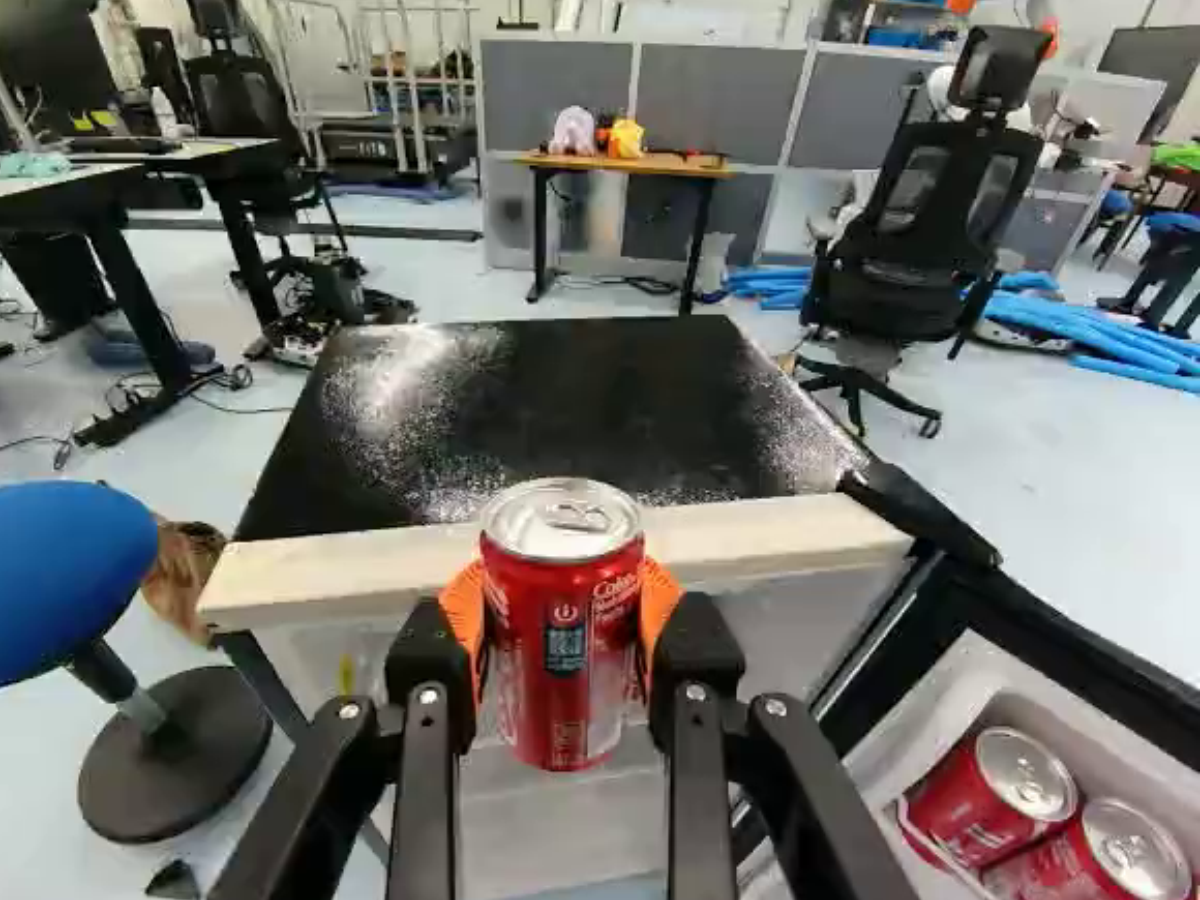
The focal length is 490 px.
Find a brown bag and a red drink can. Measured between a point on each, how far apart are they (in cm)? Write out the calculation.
Brown bag: at (191, 545), depth: about 95.8 cm
Red drink can: at (563, 538), depth: about 16.5 cm
Difference in the image plane: about 72.6 cm
Depth difference = 95.8 - 16.5 = 79.3 cm
Distance = sqrt(difference in the image plane^2 + depth difference^2) = sqrt(72.6^2 + 79.3^2) = 107.5 cm
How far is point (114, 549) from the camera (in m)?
0.563
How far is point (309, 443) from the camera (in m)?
0.374
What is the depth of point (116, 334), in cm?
217.1
